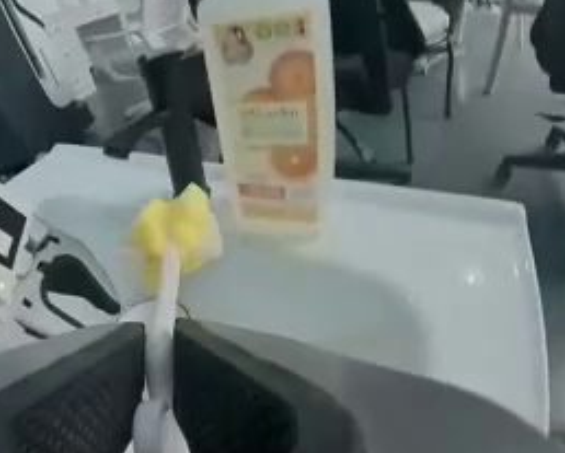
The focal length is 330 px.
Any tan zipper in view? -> no
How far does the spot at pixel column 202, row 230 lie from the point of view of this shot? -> 16.1 cm, roughly.
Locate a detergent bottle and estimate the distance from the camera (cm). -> column 270, row 119, 25.9 cm
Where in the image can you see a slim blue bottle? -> The camera can't see the slim blue bottle from here.
